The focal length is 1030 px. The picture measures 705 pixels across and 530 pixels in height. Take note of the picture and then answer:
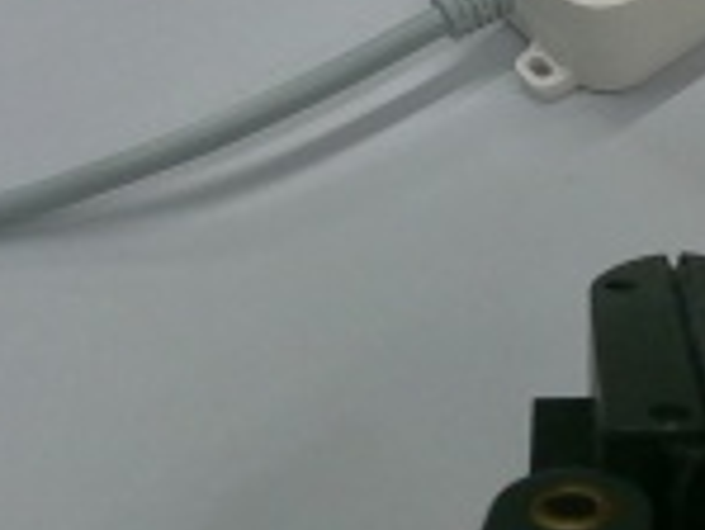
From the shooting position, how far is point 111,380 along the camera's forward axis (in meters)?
0.23

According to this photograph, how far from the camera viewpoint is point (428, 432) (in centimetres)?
20.1

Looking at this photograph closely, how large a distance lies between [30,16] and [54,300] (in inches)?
3.71

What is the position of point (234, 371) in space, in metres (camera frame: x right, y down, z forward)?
(-0.023, 0.022, 0.220)

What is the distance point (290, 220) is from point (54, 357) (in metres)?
0.06

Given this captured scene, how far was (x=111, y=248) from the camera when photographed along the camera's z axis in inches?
9.70

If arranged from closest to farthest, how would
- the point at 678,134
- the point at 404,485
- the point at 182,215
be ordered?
the point at 404,485, the point at 678,134, the point at 182,215

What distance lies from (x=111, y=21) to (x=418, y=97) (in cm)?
9.0

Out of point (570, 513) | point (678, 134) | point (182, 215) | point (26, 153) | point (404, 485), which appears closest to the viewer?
point (570, 513)

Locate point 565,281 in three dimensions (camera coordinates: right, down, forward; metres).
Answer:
(0.044, 0.003, 0.211)

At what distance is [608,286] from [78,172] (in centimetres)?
15.9

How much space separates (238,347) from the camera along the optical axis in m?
0.22

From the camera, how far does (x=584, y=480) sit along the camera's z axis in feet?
0.24

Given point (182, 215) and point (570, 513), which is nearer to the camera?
point (570, 513)

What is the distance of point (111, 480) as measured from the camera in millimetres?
214

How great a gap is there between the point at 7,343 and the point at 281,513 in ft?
0.25

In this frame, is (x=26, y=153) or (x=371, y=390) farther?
(x=26, y=153)

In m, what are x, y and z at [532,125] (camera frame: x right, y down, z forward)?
(0.041, -0.032, 0.235)

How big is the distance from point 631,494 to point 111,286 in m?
0.18

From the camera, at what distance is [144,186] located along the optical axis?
0.25 metres

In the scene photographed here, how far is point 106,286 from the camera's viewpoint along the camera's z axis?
0.24 m

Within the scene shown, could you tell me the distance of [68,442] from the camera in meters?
0.22

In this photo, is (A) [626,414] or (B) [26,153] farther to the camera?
(B) [26,153]
